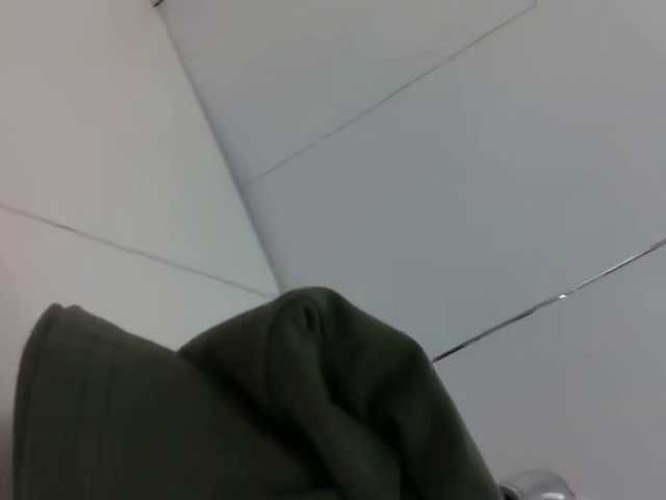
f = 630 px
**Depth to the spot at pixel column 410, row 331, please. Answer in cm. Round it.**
Close to 86 cm.

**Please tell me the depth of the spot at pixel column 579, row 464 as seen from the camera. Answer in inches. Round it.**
Somewhere near 30 in.

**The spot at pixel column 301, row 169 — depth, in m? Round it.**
Somewhere near 0.96 m.

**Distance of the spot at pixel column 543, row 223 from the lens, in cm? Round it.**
Roughly 83 cm.

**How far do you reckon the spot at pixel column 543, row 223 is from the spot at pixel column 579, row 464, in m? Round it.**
~0.30 m

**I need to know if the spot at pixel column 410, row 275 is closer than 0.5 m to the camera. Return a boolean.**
false

